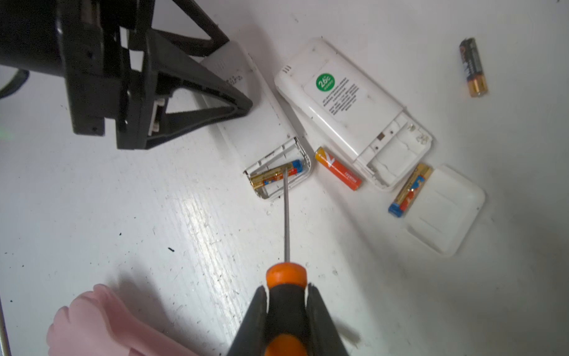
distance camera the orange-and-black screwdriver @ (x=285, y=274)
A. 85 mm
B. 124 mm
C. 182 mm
A
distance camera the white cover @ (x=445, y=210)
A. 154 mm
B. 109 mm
A
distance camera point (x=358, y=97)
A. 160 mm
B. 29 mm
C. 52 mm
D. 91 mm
A
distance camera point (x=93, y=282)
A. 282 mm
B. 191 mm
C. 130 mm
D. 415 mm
B
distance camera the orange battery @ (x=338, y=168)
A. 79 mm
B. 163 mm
B
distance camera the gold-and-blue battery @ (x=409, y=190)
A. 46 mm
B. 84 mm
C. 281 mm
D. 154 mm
D
